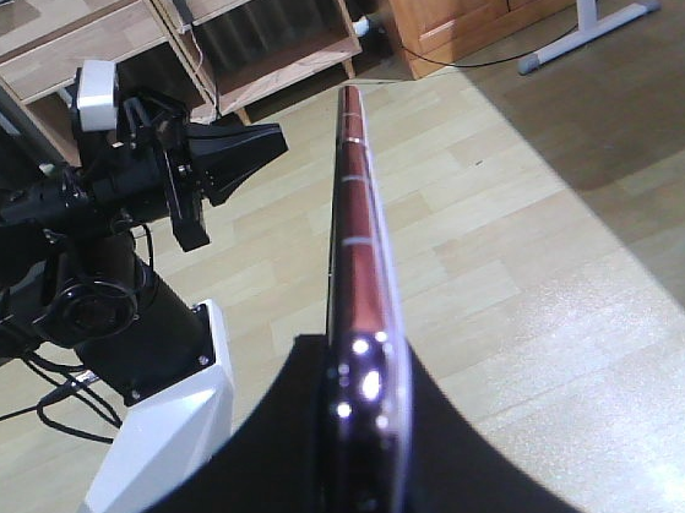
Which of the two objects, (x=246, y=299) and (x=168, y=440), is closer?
(x=168, y=440)

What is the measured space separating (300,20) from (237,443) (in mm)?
2621

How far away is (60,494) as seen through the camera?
5.055 feet

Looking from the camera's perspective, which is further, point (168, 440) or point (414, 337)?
point (414, 337)

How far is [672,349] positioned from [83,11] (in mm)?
1932

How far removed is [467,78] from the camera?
2083 mm

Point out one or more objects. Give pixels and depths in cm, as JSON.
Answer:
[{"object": "orange-brown cabinet", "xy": [472, 4], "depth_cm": 204.8}, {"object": "phone", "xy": [355, 224], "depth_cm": 11.2}]

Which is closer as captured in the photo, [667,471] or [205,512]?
[205,512]

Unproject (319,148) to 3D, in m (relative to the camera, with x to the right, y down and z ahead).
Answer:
(-0.082, -0.384, 2.139)

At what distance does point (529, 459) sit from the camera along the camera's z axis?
46.93 inches

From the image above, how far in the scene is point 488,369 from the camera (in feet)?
4.413

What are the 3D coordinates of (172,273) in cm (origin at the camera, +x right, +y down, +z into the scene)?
(-55.0, 5.4, 197.9)

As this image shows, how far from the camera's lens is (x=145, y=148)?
1.465ft

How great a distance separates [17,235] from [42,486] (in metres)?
1.390

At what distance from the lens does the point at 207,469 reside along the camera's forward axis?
0.078 metres

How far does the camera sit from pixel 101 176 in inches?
17.48

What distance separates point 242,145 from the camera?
45.6 centimetres

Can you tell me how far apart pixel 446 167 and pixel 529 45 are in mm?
617
